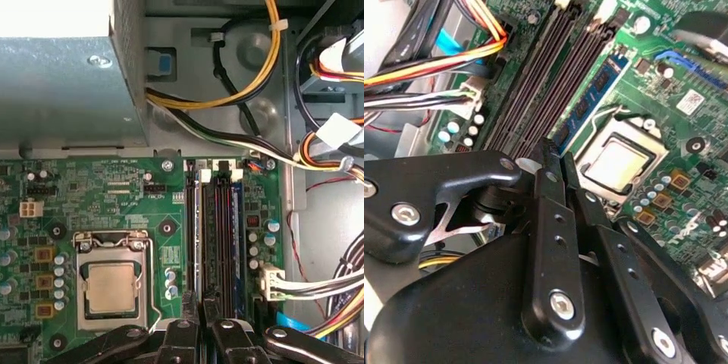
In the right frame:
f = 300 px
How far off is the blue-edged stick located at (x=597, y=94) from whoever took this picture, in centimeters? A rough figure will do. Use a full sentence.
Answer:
The blue-edged stick located at (x=597, y=94) lies at roughly 16 centimeters from the camera.
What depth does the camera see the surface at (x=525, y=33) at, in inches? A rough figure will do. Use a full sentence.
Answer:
The camera is separated from the surface at (x=525, y=33) by 7 inches.
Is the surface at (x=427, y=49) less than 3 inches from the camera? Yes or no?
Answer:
No
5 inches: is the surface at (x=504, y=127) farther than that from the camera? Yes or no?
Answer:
Yes
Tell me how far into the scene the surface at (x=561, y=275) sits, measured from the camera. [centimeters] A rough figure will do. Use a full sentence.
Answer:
From where the picture was taken, the surface at (x=561, y=275) is about 7 centimeters away.
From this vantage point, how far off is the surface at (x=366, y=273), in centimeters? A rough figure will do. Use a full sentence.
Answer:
The camera is separated from the surface at (x=366, y=273) by 7 centimeters.
